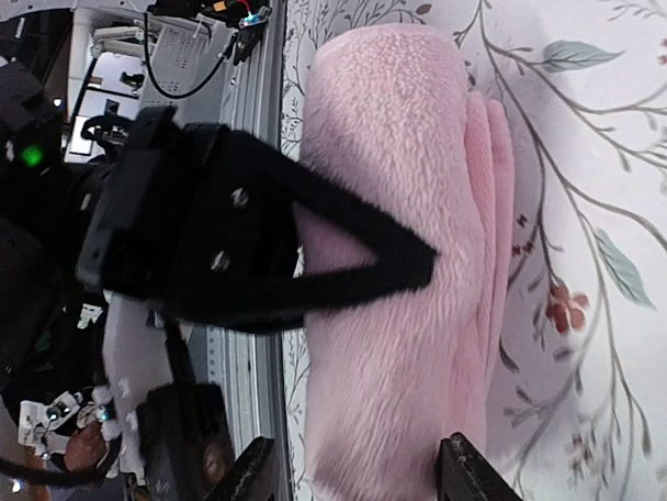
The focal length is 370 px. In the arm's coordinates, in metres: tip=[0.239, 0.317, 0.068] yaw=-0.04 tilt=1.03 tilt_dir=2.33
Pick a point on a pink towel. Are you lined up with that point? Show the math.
Pink towel: at (398, 131)
Spot straight below the gripper: (359, 452)
Gap right in the image ≈ 0.012 m
Gap up in the image ≈ 0.093 m
Image right, in the arm's axes = (cos(yaw), sin(yaw)) = (cos(-0.04), sin(-0.04)) = (0.999, -0.040)
Image up, in the arm's axes = (-sin(yaw), cos(yaw)) = (0.040, 0.999)
Move = gap right * image right + gap up * image up = 0.012 * (0.999, -0.040) + 0.093 * (0.040, 0.999) = (0.016, 0.092) m
Target = tip + move = (0.239, 0.317) + (0.016, 0.092) = (0.255, 0.409) m
Distance to move = sqrt(0.016^2 + 0.092^2) = 0.093 m
Lined up (within 0.02 m)? 0.093 >= 0.02, so no
